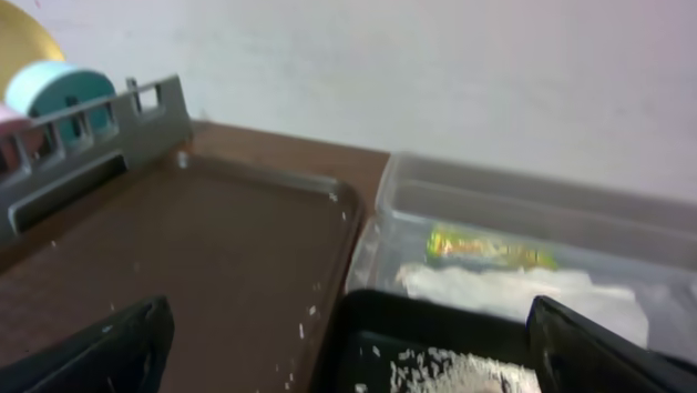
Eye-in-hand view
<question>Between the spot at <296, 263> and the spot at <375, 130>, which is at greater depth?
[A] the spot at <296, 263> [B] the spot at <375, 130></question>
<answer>B</answer>
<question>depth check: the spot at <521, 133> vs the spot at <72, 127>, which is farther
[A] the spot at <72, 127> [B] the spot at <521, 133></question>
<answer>B</answer>
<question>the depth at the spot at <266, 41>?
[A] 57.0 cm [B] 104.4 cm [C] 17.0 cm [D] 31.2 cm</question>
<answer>A</answer>
